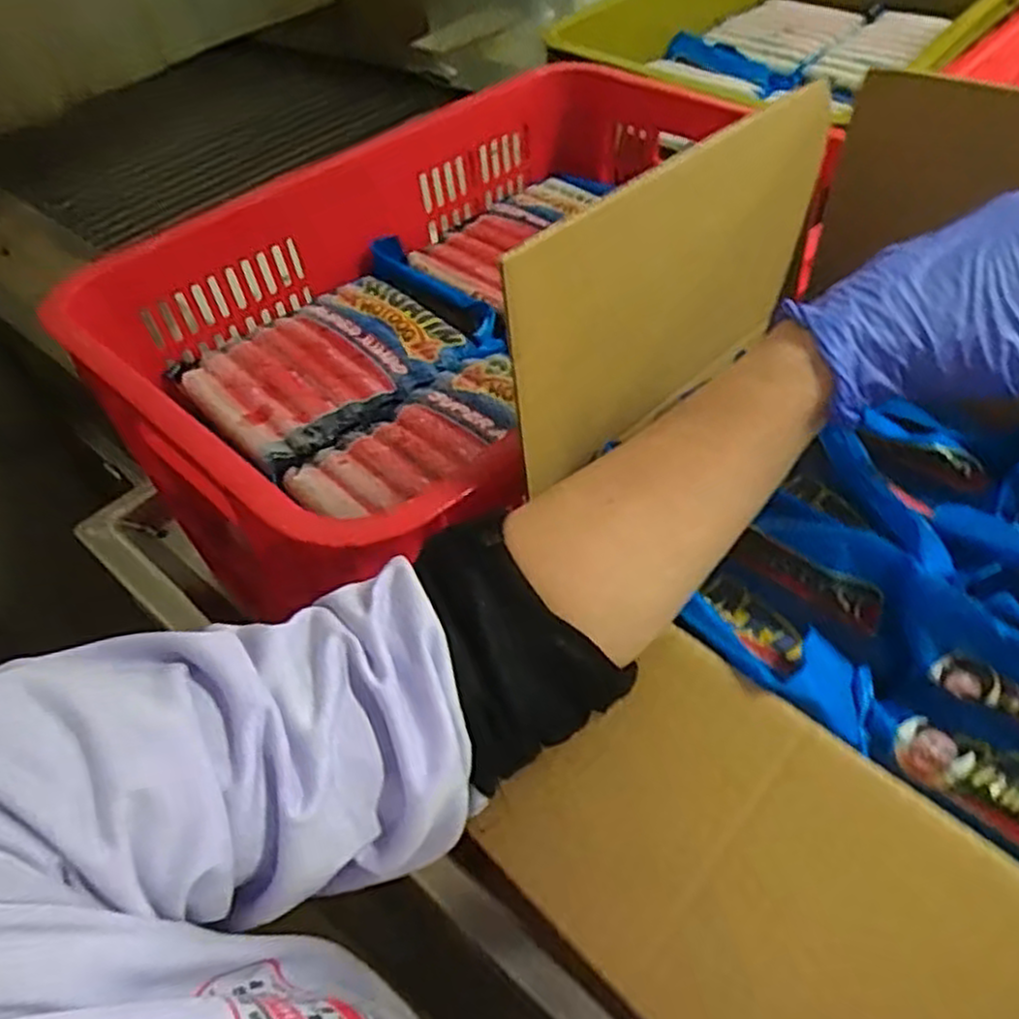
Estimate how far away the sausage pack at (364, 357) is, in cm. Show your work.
Endpoints: (220, 436), (451, 287)
Actual size ≈ 21.3 cm
Size in pixels = √((451 − 220)² + (436 − 287)²) = 275 px
Focal length ≈ 780 px
Distance = focal length × actual size / size in pixels = 780 × 21.3 / 275 = 60.4 cm
